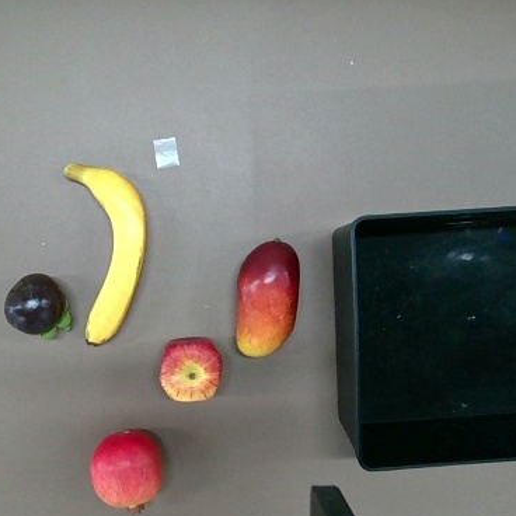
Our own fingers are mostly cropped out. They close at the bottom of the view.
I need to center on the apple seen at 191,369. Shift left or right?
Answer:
right
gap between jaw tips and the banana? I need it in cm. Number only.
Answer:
42.7
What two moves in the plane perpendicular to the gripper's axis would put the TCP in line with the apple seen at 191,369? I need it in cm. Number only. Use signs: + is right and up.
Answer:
[1.3, -4.5]
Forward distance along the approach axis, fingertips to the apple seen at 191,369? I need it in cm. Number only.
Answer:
37.6
